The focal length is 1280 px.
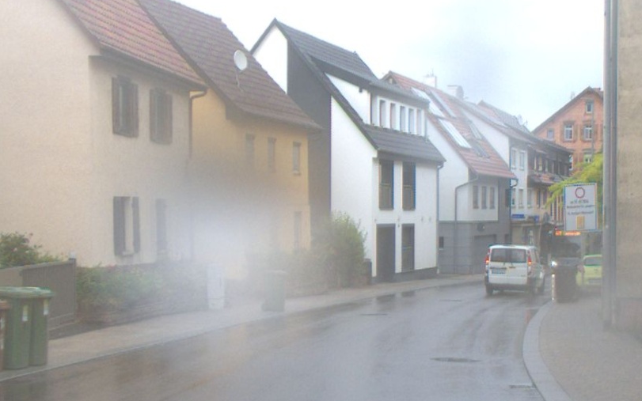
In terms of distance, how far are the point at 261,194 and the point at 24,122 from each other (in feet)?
51.1

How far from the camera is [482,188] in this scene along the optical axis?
3065 inches

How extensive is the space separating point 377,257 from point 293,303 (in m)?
18.4

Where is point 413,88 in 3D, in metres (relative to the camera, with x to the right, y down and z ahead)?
(5.50, -6.31, 76.11)

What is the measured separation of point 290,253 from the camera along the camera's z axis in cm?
4583

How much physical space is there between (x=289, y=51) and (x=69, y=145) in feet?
98.5

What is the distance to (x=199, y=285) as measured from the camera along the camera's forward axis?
3277 centimetres

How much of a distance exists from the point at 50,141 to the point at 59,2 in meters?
2.92

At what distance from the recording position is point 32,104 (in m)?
28.6

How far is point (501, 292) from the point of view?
1915 inches

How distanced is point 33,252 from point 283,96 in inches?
847

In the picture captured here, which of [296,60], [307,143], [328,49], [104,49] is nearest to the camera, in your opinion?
[104,49]

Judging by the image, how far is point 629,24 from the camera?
85.3 ft

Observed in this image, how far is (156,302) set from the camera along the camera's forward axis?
97.7ft

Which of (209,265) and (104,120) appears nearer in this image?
(104,120)

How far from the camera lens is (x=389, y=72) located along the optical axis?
75953 millimetres

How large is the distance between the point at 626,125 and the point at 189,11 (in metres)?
24.0

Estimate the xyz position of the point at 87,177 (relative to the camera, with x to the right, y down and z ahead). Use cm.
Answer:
(-511, -47, 2835)

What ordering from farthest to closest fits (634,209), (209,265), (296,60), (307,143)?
(296,60) > (307,143) > (209,265) > (634,209)

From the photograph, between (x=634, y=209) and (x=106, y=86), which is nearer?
(x=634, y=209)

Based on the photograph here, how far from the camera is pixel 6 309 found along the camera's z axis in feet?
55.6

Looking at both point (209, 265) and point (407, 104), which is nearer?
point (209, 265)

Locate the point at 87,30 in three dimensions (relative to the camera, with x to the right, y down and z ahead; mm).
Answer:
(-5068, -3520, 28210)
